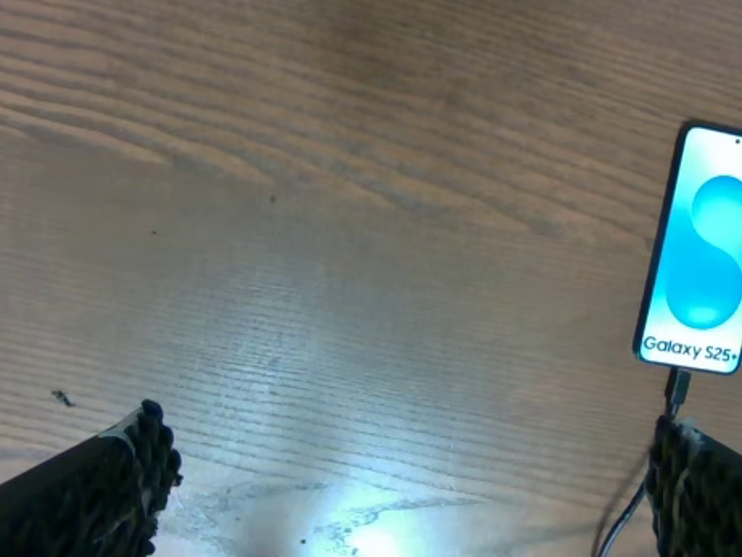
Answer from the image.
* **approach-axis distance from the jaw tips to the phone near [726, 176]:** 10.2 inches
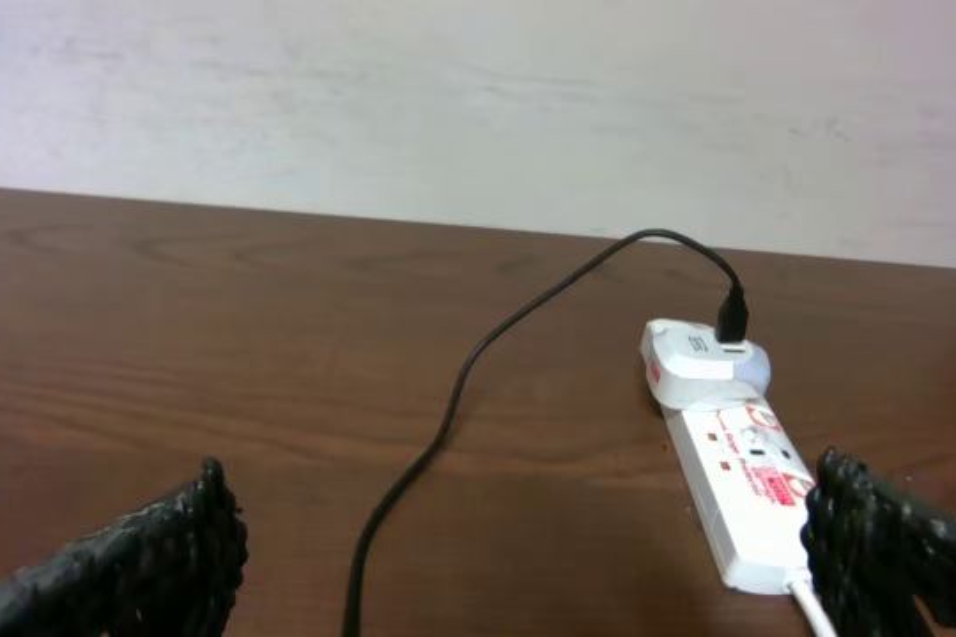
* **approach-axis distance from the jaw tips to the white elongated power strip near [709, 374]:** 8.9 inches
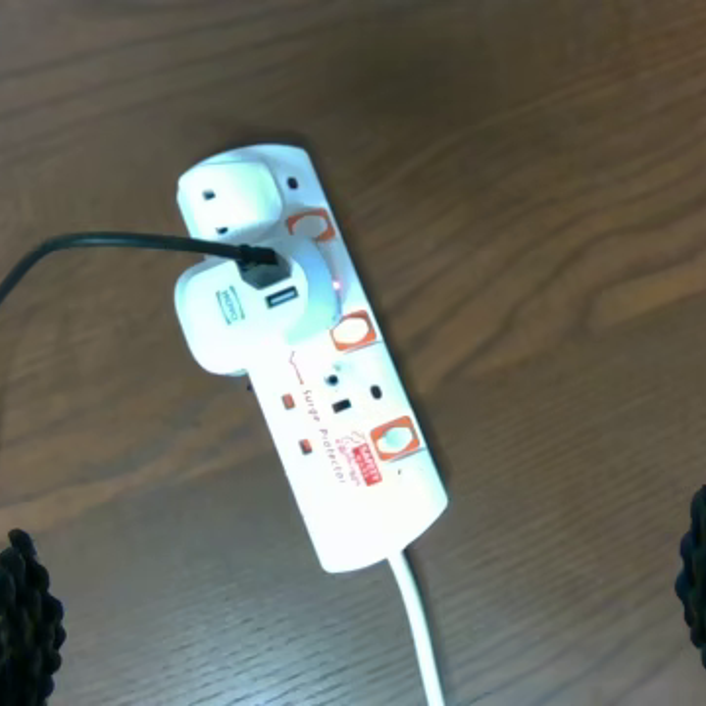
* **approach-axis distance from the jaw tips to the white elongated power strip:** 7.0 inches
